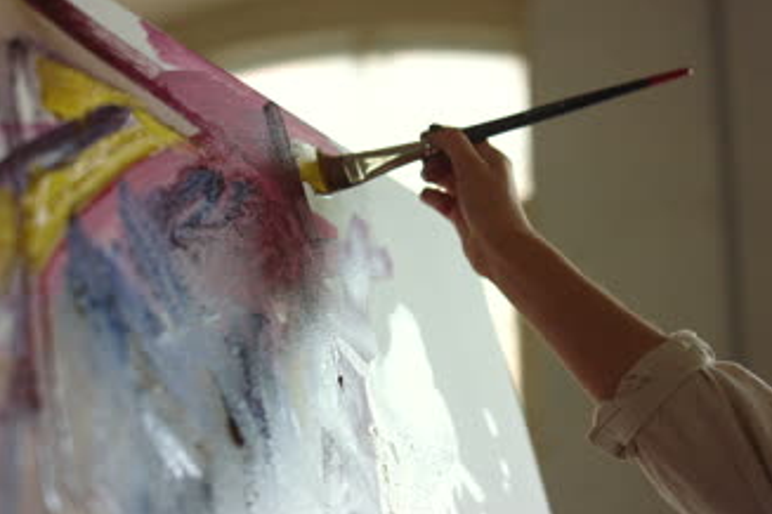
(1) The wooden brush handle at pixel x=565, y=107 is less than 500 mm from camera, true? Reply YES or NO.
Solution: NO
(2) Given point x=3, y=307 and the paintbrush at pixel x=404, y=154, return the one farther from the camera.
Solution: paintbrush at pixel x=404, y=154
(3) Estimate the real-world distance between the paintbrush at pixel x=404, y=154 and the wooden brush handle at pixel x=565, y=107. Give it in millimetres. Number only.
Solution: 115
